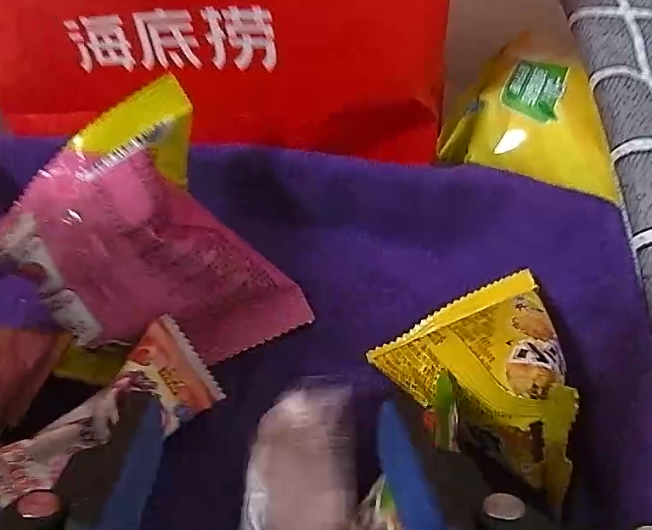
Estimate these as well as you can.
Query: distance camera the surface at <433, 391>
(Unit: centimeters) A rough figure will do. Write numbers in words.
Result: sixteen centimetres
Query: Given 7.1 centimetres, is the surface at <13, 348> nearer the camera than that?
Result: no
Query: Could you check if the surface at <90, 408> is closer to the camera than 20 centimetres?
Result: yes
Query: What distance is the surface at <360, 348> from the camera at? (Unit: centimeters) A rough figure will do. Write numbers in words.
Result: twenty centimetres
Query: Is the surface at <625, 139> more than 40 centimetres from where the picture was taken?
Result: no
